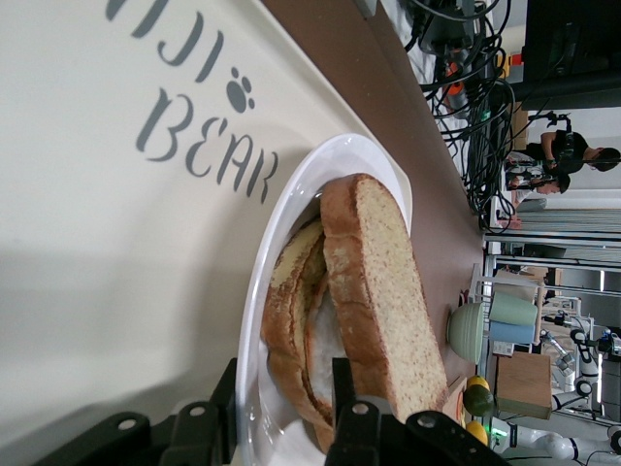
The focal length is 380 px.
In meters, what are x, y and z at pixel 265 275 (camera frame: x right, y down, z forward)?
(-0.020, 0.015, 0.153)

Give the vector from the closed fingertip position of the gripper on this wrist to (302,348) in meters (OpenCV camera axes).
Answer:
(0.005, -0.013, 0.004)

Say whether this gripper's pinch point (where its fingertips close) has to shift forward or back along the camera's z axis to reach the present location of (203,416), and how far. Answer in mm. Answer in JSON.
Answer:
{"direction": "back", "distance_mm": 51}

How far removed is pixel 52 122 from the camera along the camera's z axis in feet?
0.35

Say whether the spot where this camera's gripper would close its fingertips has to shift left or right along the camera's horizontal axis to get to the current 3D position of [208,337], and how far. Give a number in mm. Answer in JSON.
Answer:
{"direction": "left", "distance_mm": 35}

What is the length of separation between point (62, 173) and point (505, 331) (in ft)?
3.64

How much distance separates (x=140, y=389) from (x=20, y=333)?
47 millimetres

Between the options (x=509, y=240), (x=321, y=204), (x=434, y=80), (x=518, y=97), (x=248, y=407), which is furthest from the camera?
(x=509, y=240)

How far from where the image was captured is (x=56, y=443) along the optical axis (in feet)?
0.36

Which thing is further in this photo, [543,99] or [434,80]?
[543,99]

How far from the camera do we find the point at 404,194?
1.276 feet

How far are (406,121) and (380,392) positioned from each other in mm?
330

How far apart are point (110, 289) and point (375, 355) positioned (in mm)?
109

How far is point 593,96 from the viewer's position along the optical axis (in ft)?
2.63

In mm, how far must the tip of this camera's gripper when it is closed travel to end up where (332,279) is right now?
48

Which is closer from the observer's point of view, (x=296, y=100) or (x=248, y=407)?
(x=248, y=407)

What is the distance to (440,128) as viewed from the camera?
61.0 centimetres

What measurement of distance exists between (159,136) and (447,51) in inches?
19.10

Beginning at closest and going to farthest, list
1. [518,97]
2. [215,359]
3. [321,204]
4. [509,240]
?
[215,359] → [321,204] → [518,97] → [509,240]

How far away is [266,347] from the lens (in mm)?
169

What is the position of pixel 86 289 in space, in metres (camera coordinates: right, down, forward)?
(-0.071, 0.016, 0.116)

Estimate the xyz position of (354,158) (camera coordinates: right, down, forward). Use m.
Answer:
(0.025, -0.048, 0.228)

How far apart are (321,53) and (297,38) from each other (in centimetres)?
3.1

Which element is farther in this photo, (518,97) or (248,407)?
(518,97)

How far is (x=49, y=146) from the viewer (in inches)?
4.14

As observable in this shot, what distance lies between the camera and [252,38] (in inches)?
7.01

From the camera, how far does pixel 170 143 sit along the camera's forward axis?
141 millimetres
